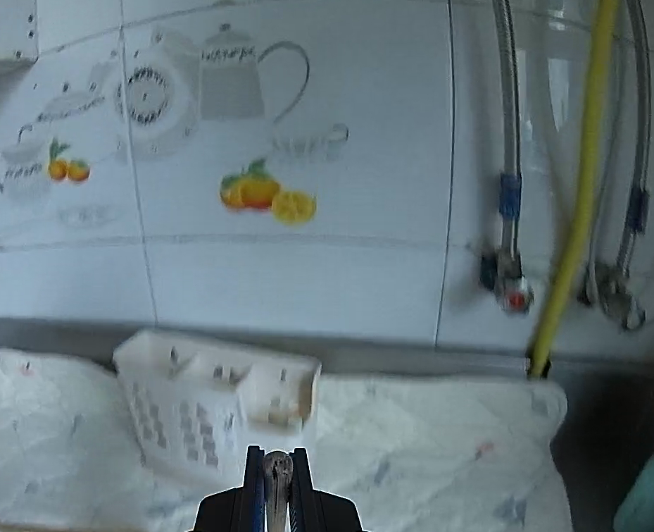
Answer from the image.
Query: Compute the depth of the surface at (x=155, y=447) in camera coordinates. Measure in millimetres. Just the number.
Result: 388
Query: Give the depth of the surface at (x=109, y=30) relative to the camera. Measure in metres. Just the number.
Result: 0.383
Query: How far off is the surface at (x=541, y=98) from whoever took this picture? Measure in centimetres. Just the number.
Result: 36.4
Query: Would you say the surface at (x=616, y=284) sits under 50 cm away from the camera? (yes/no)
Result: yes
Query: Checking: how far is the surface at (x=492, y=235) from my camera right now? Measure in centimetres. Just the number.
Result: 41.6
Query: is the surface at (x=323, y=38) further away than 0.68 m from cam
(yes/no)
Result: no
